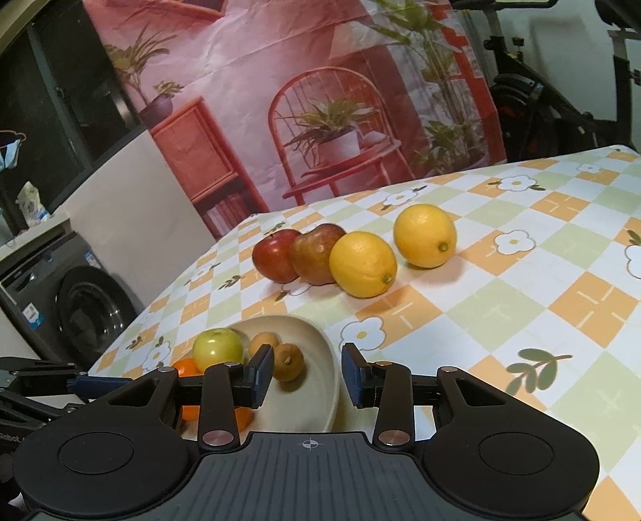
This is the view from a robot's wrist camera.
Suppose the washing machine at pixel 59,297 gets nudged to the right in the picture; would it end up more centred?
Yes
To blur out the part of the washing machine at pixel 59,297 for privacy, which half of the image should I blur, left or right?
Left
